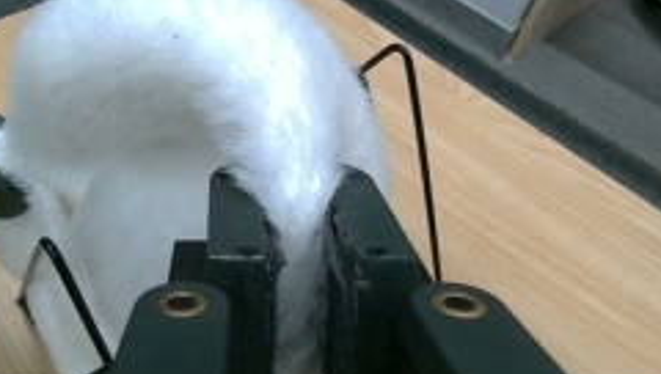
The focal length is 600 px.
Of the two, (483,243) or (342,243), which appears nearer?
(342,243)

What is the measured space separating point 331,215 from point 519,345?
0.036 m

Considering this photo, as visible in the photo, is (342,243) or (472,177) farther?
(472,177)

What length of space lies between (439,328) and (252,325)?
0.084 feet

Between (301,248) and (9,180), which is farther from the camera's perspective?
(9,180)

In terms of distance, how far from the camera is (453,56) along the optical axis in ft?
5.240

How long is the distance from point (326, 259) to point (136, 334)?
0.037 metres

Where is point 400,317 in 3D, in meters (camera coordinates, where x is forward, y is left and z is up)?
(0.076, -0.008, -0.016)

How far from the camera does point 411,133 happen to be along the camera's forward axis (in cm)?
47.1

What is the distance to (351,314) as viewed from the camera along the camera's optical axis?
80 mm

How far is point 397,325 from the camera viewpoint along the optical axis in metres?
0.077

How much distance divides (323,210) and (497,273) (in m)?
0.329

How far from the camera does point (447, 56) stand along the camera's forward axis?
1.604 meters

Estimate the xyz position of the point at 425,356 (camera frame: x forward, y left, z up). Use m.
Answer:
(0.068, -0.010, -0.018)

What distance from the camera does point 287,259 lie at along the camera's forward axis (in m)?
0.091

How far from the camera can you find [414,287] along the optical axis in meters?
0.079

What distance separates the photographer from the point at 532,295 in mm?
397
